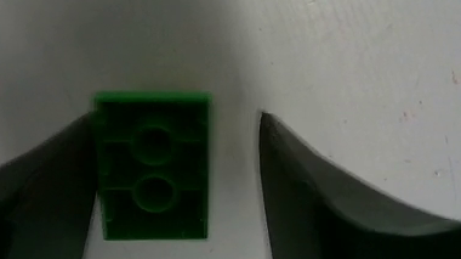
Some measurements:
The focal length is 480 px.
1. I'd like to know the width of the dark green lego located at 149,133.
0.03 m
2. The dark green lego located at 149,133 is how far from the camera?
0.13 m
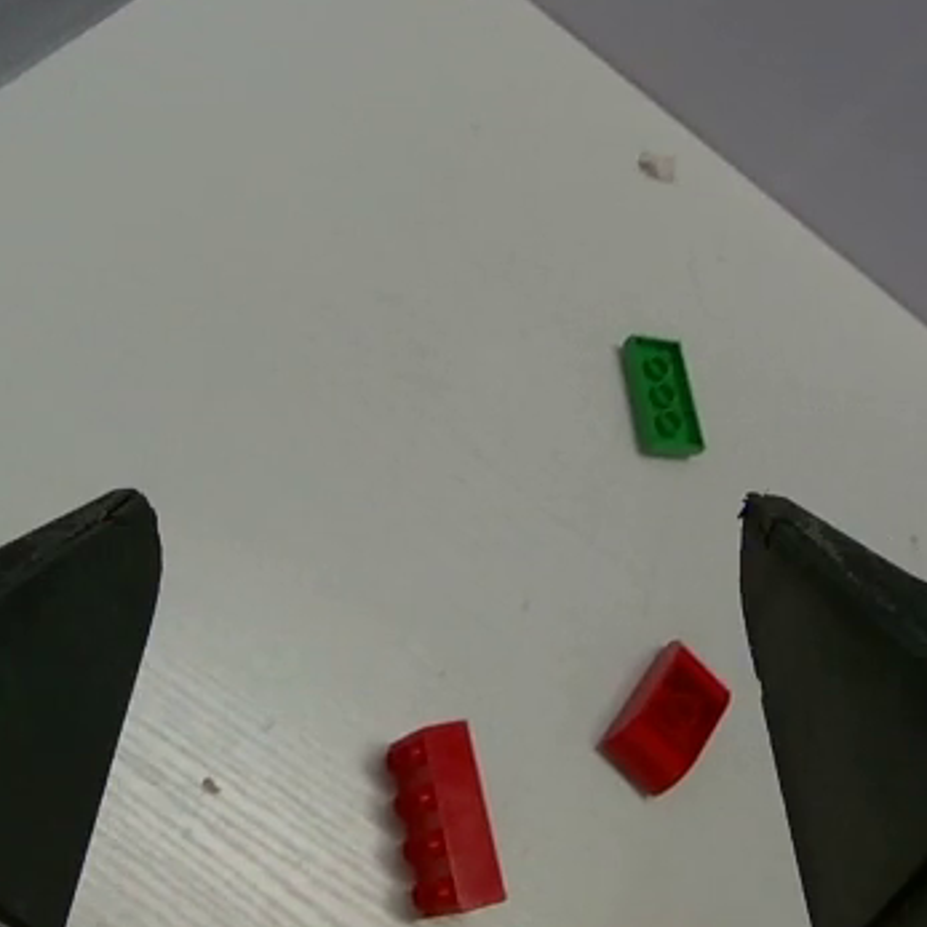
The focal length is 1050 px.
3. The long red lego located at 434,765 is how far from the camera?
0.38 m
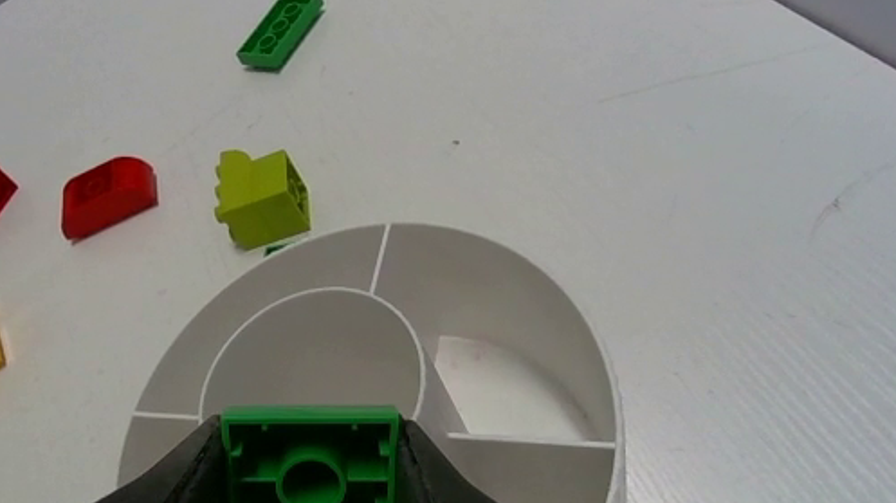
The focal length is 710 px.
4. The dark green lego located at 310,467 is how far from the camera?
0.14 m
